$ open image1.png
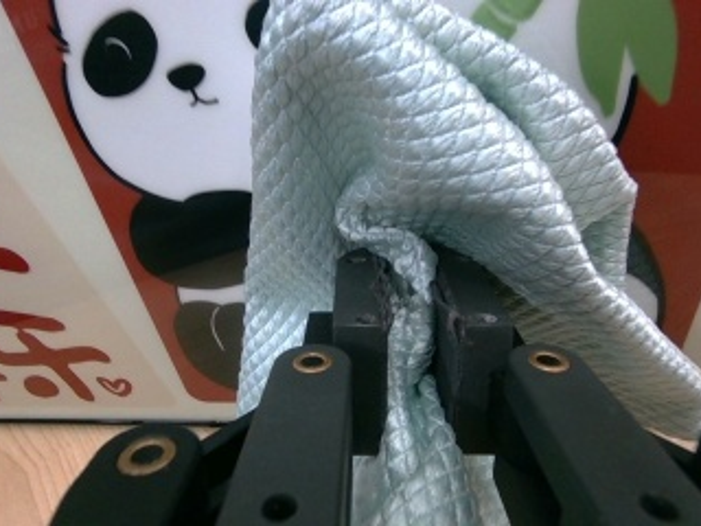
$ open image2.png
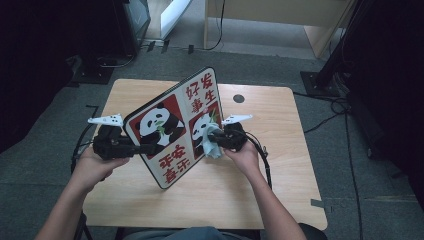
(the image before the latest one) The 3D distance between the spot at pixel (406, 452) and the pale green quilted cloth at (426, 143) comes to 5.1 cm.
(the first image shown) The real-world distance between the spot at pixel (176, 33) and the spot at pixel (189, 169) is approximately 2.9 cm.
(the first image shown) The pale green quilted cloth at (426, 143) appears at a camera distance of 7.7 cm.
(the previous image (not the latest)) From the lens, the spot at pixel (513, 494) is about 7.0 cm away.
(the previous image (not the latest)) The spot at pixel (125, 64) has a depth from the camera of 9.1 cm.
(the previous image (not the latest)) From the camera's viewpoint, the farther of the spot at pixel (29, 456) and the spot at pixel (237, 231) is the spot at pixel (29, 456).
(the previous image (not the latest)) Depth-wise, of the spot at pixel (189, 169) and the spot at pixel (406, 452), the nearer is the spot at pixel (406, 452).
